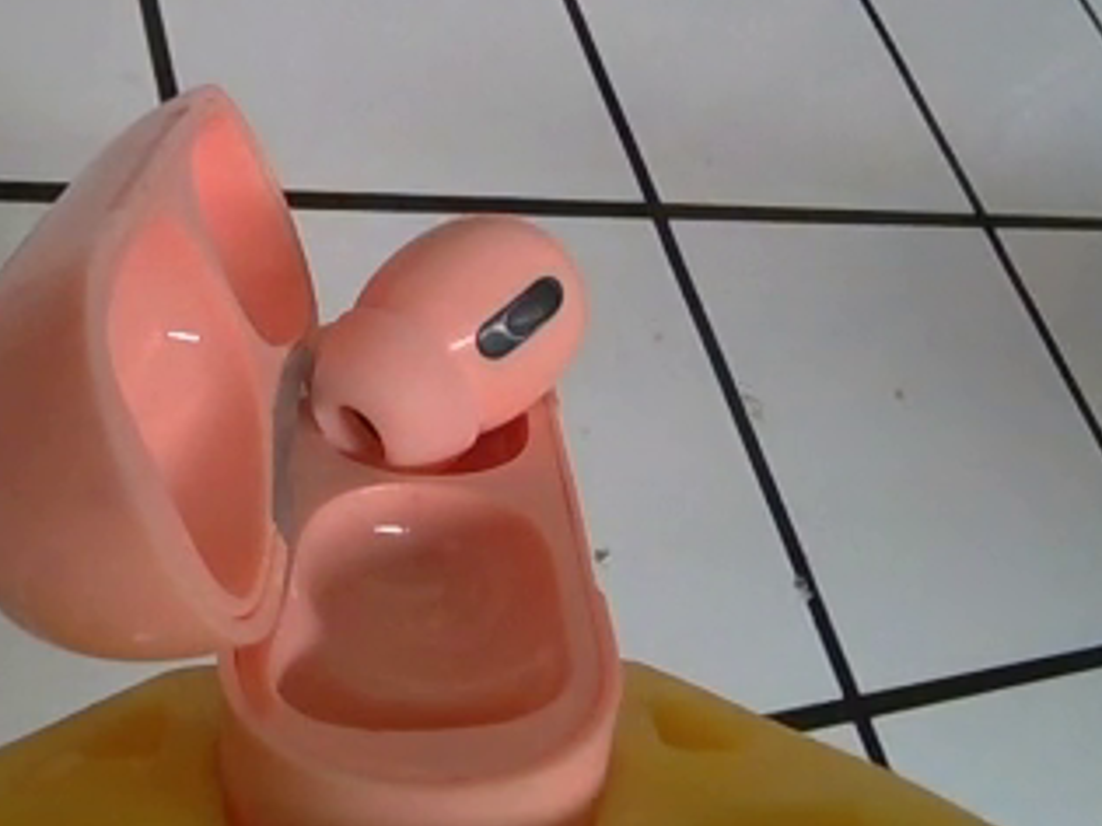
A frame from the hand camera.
Question: Do you know how wide the coral-pink earbud at [463, 327] is?
Answer: 14 mm

Question: The lid at [106, 393] is how far from the camera?
(A) 62 mm
(B) 127 mm
(C) 262 mm
(D) 541 mm
Answer: A

Question: In the real world, how long is the coral-pink earbud at [463, 327]?
(A) 43 mm
(B) 21 mm
Answer: B

Question: From this vantage point, how far off is the coral-pink earbud at [463, 327]?
(A) 190 mm
(B) 379 mm
(C) 48 mm
(D) 96 mm
Answer: D

